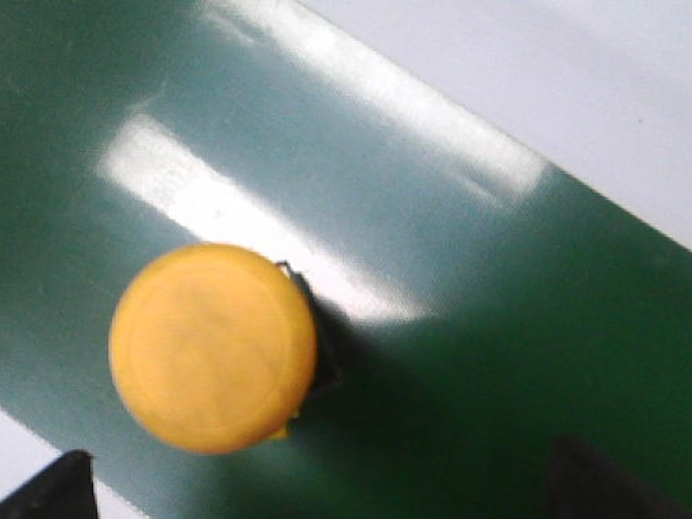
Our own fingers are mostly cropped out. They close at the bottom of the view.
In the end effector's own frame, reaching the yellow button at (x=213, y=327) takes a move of 2 cm to the left, 3 cm up and 1 cm forward.
